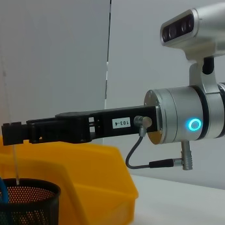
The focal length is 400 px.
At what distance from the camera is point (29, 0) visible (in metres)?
0.633

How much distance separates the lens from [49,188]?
0.406 m

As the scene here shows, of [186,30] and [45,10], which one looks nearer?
[186,30]

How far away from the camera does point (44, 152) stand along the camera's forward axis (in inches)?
22.82

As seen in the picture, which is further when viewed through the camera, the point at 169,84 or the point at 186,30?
the point at 169,84

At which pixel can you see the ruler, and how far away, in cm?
(7, 99), 58.2 cm

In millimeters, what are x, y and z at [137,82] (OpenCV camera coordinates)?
(54, -67, 880)

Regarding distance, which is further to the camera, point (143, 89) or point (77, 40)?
point (143, 89)

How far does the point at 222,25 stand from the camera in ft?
1.186

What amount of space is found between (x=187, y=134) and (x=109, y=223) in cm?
14.7

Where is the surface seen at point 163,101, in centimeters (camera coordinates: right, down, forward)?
(5.0, -1.0, 39.0)

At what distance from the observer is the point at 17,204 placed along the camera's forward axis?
0.338 metres

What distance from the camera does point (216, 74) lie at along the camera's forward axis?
0.821 m

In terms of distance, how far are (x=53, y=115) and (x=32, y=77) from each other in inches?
3.81

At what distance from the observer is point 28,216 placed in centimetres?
34.4

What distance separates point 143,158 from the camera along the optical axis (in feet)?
2.908

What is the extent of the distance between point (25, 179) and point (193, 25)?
0.230 m

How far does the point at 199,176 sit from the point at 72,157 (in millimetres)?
380
